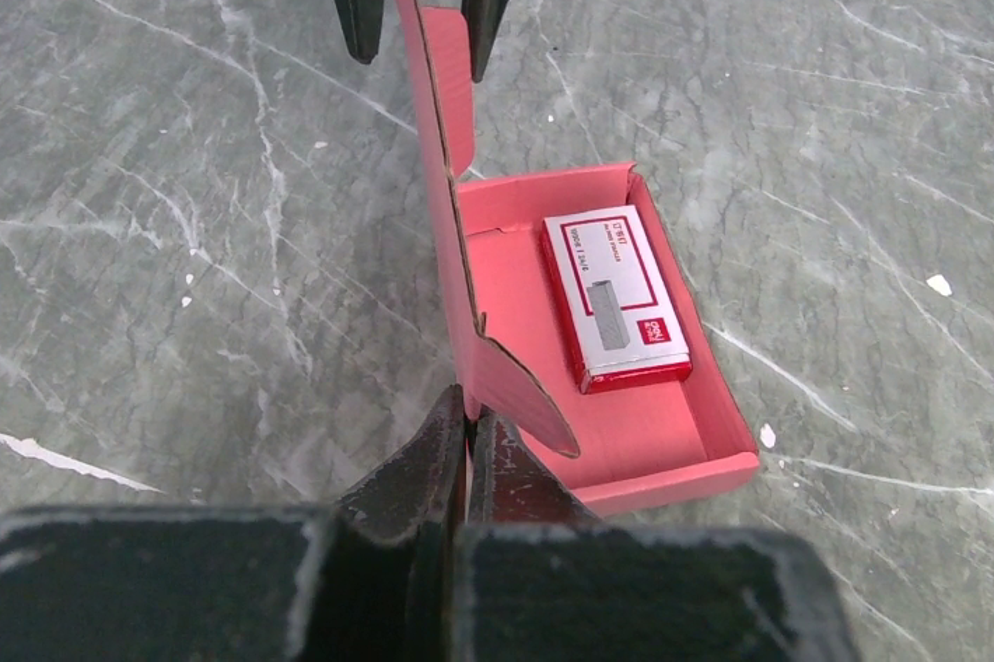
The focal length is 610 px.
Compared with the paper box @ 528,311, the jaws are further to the left in the image.
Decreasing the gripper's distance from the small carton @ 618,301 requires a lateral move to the right.
